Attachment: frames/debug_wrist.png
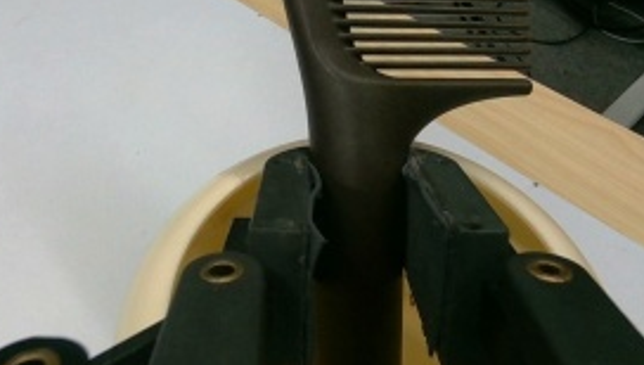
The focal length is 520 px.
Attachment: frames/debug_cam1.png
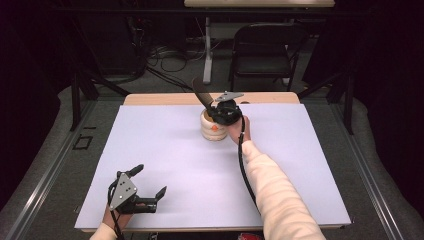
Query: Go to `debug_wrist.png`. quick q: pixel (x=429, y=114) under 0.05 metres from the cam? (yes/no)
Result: No
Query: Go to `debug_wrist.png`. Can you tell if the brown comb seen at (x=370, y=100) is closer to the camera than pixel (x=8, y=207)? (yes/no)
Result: Yes
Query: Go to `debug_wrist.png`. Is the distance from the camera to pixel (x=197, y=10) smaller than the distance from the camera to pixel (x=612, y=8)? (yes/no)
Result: Yes
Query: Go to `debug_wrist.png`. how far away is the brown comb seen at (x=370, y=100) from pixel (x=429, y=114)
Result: Around 0.012 metres, point to point.
